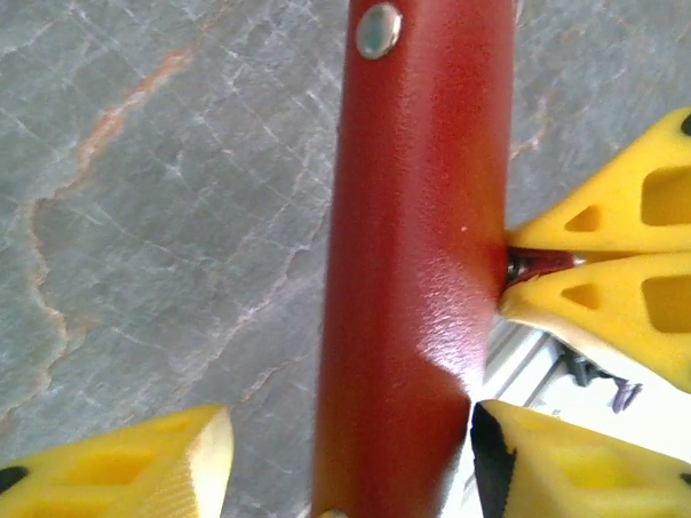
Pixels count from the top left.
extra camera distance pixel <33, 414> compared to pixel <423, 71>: 7.9 centimeters.
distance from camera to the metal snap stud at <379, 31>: 6.1 centimeters.
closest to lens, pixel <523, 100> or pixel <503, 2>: Pixel <503, 2>.
